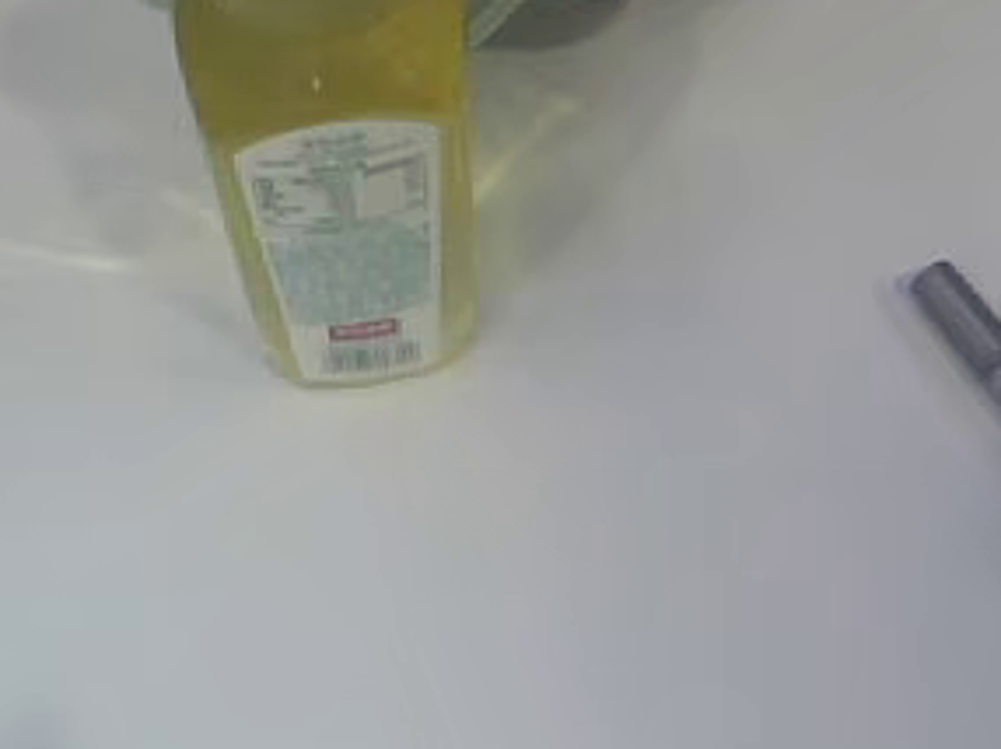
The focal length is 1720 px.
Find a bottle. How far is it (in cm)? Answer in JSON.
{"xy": [320, 68], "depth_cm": 33.5}
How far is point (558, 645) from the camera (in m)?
0.435
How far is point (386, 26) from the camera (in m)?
0.335
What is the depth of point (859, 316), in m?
0.462
